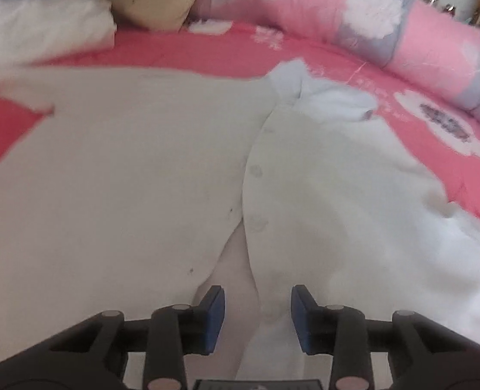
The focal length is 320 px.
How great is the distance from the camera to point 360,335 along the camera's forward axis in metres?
0.074

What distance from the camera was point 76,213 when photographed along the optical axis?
0.198 m

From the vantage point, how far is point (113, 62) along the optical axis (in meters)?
0.411

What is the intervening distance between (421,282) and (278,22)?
594 mm

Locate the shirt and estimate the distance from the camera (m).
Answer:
[326, 188], 0.278 m

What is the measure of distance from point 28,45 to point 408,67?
71.3cm

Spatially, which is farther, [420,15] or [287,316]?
[420,15]

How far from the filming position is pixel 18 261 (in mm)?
160

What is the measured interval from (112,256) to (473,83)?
766mm

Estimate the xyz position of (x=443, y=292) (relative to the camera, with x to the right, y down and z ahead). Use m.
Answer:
(0.154, 0.072, 0.201)

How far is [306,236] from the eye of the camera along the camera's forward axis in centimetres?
22.8

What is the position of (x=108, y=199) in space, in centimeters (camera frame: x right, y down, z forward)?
(-9.2, 0.2, 21.4)

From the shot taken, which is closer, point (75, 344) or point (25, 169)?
point (75, 344)

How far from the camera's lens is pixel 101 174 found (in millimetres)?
230

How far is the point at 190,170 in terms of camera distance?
256 mm

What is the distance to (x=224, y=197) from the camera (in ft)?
0.791

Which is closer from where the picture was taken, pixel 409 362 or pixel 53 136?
pixel 409 362

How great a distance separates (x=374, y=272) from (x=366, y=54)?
0.569 metres
